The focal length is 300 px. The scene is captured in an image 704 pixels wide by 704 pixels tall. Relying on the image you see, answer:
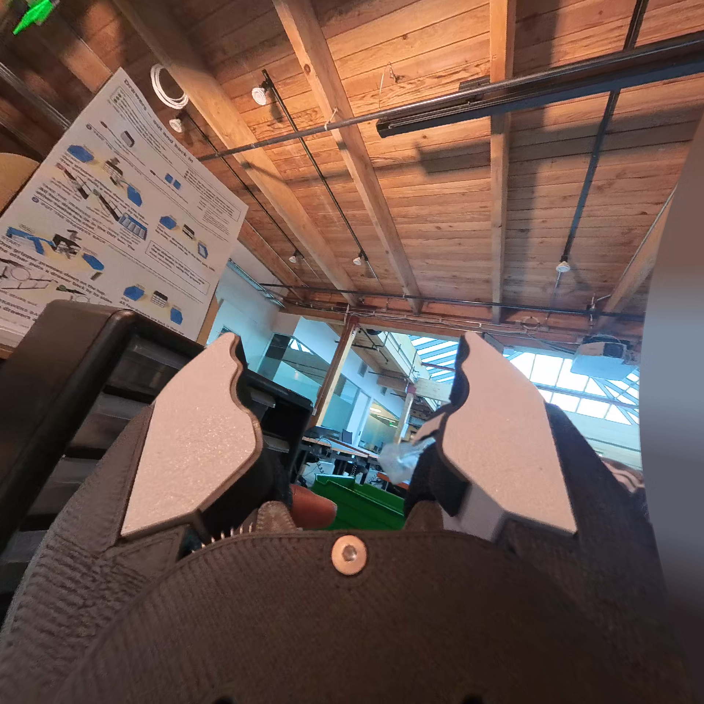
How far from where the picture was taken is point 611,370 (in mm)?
3315

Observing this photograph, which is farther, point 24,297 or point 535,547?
point 24,297

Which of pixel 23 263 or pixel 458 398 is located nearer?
pixel 458 398

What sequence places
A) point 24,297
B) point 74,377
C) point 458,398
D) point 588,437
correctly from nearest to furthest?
1. point 458,398
2. point 74,377
3. point 24,297
4. point 588,437

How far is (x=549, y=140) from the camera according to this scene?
7.374 ft

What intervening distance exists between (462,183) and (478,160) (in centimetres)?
27.2

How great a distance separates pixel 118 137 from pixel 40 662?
661mm

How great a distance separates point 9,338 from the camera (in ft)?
1.102

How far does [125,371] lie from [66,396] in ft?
0.121

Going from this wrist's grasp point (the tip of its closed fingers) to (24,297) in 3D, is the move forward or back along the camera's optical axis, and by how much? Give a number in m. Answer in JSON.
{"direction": "forward", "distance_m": 0.217}

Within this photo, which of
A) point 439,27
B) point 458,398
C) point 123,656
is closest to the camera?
point 123,656

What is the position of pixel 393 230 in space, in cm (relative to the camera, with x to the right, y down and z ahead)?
(51.9, -151.1, 368.4)

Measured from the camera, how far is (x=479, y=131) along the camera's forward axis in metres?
2.361

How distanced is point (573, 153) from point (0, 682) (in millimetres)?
3248

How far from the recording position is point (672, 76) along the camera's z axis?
1.438 metres

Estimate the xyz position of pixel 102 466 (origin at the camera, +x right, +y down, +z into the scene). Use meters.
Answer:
(-0.057, 0.027, 0.068)

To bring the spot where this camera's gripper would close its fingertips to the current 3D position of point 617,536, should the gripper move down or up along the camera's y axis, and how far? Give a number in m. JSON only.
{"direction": "down", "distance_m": 0.044}

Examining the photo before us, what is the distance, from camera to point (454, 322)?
469.6cm

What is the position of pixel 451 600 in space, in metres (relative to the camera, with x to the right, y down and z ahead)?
(0.015, 0.037, 0.044)

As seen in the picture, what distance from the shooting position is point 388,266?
177.69 inches

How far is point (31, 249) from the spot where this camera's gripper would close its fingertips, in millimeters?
476

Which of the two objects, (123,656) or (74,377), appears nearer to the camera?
(123,656)

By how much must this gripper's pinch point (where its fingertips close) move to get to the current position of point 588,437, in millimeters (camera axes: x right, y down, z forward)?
(3941, 1441, 4773)

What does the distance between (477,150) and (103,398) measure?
10.273 ft

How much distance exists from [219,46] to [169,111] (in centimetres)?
117.9

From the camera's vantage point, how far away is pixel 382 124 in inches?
84.96

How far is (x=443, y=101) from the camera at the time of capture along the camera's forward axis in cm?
185.3
